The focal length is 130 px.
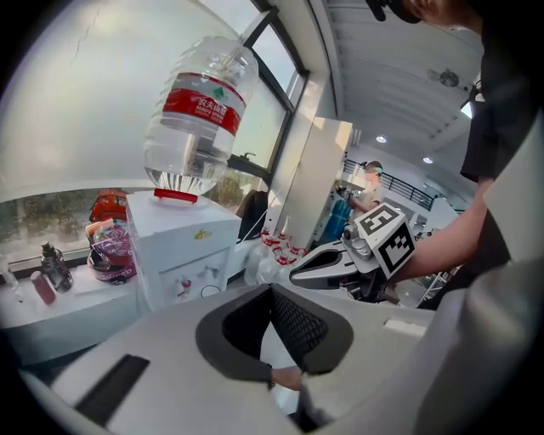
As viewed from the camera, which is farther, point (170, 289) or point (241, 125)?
point (241, 125)

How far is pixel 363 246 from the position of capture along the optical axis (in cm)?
15.9

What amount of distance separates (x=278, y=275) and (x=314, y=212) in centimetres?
74.8

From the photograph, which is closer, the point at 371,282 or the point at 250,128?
the point at 371,282

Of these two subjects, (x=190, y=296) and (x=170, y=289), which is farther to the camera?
(x=190, y=296)

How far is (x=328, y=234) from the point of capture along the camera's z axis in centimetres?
303.0

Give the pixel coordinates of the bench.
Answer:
(76,302)

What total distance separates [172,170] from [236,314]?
0.311 m

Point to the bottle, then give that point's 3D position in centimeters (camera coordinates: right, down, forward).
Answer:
(197,119), at (-15.6, -21.1, 20.9)

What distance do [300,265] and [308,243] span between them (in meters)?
1.260

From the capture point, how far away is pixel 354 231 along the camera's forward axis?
0.183 m

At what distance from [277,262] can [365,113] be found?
3.125m

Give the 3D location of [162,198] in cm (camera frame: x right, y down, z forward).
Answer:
(-28.8, -5.4, 27.9)

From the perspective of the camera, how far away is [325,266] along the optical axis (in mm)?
182

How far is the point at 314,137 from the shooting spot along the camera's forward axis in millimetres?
1221

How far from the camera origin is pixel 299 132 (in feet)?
4.221

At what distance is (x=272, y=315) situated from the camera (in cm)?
9.4

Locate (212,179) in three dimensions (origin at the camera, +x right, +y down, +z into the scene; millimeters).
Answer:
(-162, -108, 327)

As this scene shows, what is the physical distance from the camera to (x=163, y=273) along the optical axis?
0.236 meters
